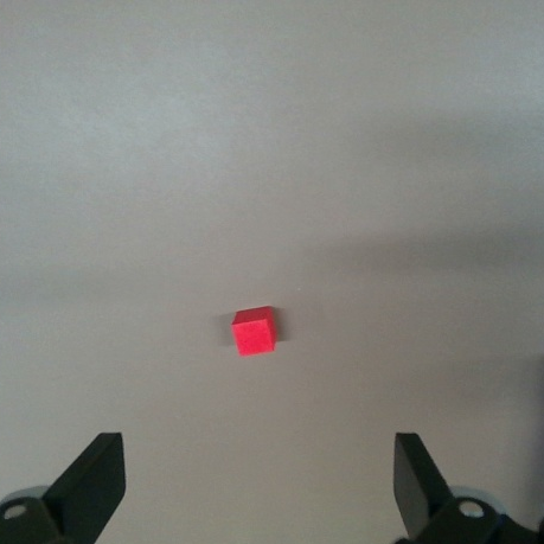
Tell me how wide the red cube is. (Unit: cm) 4.0
